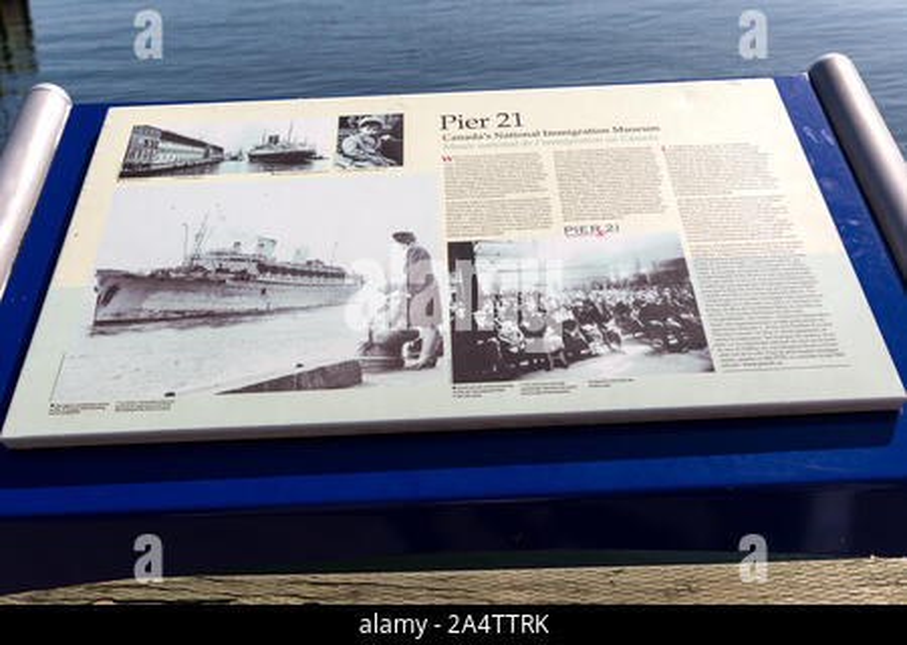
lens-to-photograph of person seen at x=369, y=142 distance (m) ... 1.6
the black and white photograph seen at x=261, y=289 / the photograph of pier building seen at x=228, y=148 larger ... black and white photograph
